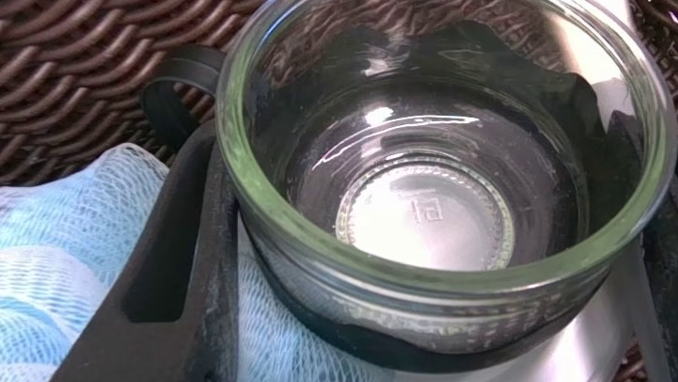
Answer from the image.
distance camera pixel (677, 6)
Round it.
roughly 17 cm
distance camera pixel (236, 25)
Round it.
roughly 15 cm
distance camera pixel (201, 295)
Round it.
roughly 9 cm
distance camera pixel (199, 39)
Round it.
roughly 15 cm
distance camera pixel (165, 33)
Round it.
roughly 14 cm
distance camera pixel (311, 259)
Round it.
roughly 9 cm
